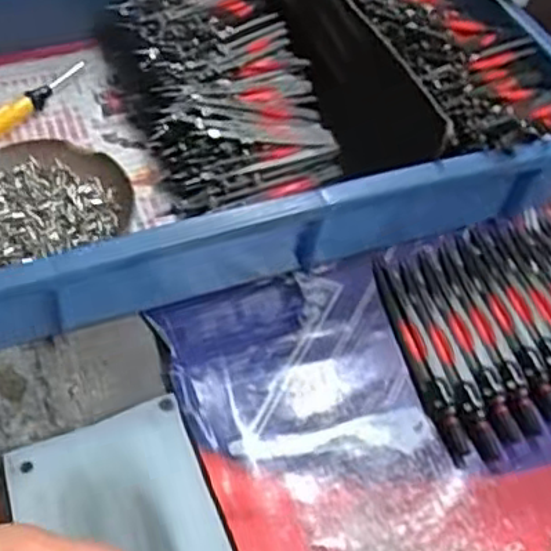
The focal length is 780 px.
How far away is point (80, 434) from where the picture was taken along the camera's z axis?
40.4 centimetres

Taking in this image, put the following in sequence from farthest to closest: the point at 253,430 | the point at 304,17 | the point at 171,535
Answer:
1. the point at 304,17
2. the point at 253,430
3. the point at 171,535

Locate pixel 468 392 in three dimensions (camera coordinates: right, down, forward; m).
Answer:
(0.105, 0.063, 0.446)

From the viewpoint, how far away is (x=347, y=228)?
0.467 metres

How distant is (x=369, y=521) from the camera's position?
0.404 meters

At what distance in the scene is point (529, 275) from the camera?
50.8cm

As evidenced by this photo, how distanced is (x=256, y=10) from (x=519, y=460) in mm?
353

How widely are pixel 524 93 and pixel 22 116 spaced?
1.126ft

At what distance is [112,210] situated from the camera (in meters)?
0.491

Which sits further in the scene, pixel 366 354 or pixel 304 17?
pixel 304 17

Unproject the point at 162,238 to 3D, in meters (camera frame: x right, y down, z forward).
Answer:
(-0.058, -0.019, 0.395)

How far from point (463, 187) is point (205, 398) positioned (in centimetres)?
19.5

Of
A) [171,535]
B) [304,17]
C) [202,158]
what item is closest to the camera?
[171,535]

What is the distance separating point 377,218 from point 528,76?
0.169 m

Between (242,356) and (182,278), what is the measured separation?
0.185 ft

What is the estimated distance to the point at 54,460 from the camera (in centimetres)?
39.5

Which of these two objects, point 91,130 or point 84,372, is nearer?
point 84,372

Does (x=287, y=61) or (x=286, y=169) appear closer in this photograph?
(x=286, y=169)

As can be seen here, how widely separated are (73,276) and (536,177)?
0.944 feet

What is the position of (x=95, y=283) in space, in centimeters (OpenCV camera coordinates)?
(-9.2, 0.4, 39.7)

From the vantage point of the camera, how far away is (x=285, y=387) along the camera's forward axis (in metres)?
0.444

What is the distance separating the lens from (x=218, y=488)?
39.7 centimetres

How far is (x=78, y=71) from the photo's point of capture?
0.572 m
